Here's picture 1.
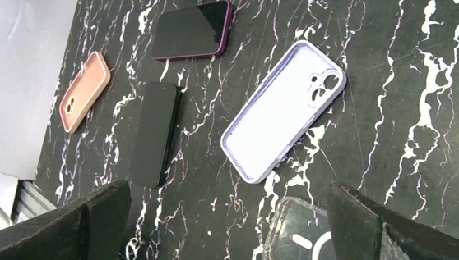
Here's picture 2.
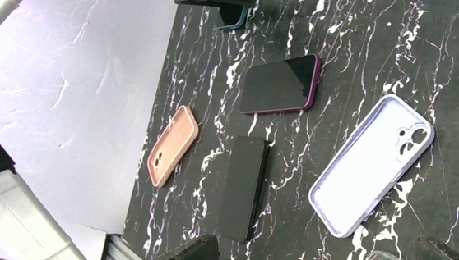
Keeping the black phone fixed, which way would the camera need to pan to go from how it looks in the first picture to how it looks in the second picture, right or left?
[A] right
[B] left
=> [B] left
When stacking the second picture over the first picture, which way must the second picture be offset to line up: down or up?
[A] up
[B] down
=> [A] up
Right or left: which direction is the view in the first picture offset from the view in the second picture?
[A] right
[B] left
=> [A] right
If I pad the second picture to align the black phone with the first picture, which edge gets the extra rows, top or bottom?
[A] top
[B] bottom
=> [B] bottom
